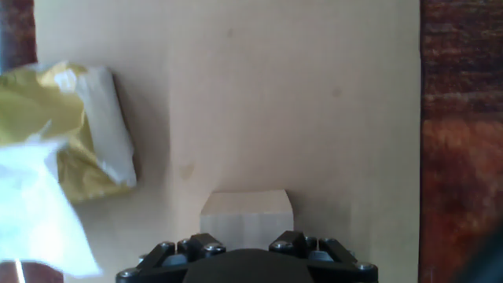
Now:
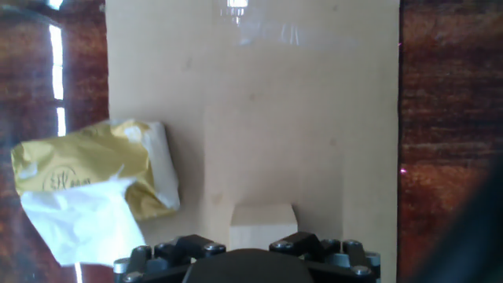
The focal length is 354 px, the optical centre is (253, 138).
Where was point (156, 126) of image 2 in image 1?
[98, 72]
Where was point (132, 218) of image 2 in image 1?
[64, 197]
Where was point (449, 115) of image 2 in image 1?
[483, 56]
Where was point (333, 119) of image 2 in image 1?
[337, 63]
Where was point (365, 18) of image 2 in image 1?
out of view
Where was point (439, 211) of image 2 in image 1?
[471, 180]
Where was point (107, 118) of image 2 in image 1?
[34, 63]
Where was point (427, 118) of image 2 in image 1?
[456, 60]
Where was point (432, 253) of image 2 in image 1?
[462, 233]
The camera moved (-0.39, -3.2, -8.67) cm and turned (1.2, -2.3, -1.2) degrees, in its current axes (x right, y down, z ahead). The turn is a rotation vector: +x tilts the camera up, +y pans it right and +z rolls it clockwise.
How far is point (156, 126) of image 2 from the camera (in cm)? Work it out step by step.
Match in image 1: (98, 72)
Lens distortion: small
Without the rotation = (98, 72) rotated by (-1.2, 2.3, 1.2) degrees = (116, 78)
Disparity in y = 78 - 126 = -48 px
Pixels from centre = 78 - 138 = -60 px
Depth = (focal length * move down - pixels from centre * move ahead) / disparity = (354 * (-3.2) - (-60) * (-8.67)) / (-48) = (-1132.8 - 520.2) / (-48) = -1653 / (-48) = 34.4 cm
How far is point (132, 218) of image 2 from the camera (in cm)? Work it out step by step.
Match in image 1: (64, 197)
Lens distortion: small
Without the rotation = (64, 197) rotated by (-1.2, 2.3, 1.2) degrees = (80, 200)
Disparity in x = 80 - 132 = -52 px
Pixels from centre = 80 - 253 = -173 px
Depth = (focal length * move right - pixels from centre * move ahead) / disparity = (354 * (-0.39) - (-173) * (-8.67)) / (-52) = (-138.06 - 1499.91) / (-52) = -1637.97 / (-52) = 31.5 cm
